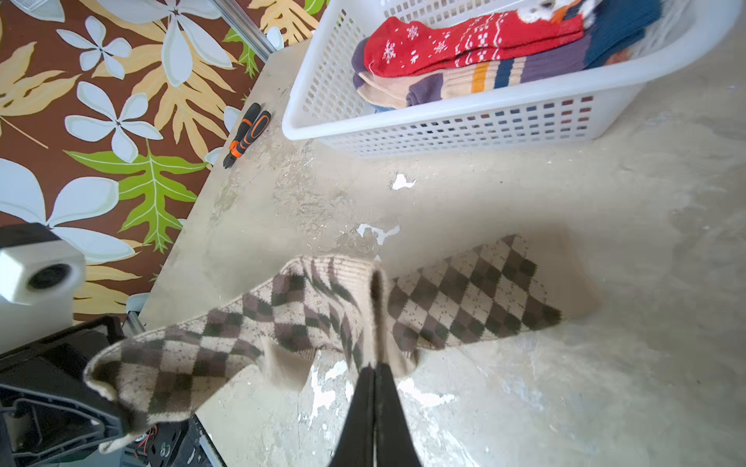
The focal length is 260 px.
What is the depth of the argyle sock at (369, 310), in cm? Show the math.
Real span ≈ 36.1 cm
Edge pixels: (87, 384), (572, 258)
Span in pixels = √((572 − 87)² + (384 − 258)²) = 501 px
Distance from the camera = focal length × real span ÷ span in pixels = 260 × 36.1 ÷ 501 = 18.7 cm
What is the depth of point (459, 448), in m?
0.206
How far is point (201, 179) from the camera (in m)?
0.695
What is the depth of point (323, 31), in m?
0.348
